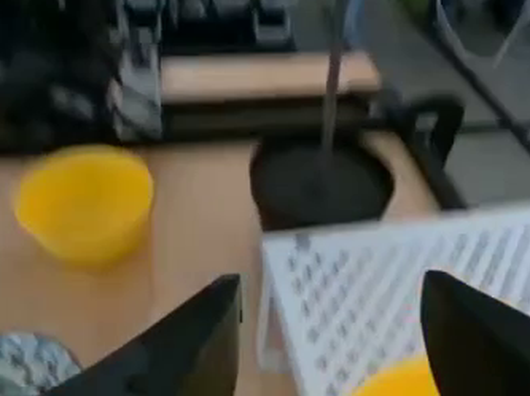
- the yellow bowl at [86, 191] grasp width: 0.114 m
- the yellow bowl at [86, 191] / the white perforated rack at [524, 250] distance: 0.384 m
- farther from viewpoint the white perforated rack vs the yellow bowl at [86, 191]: The yellow bowl
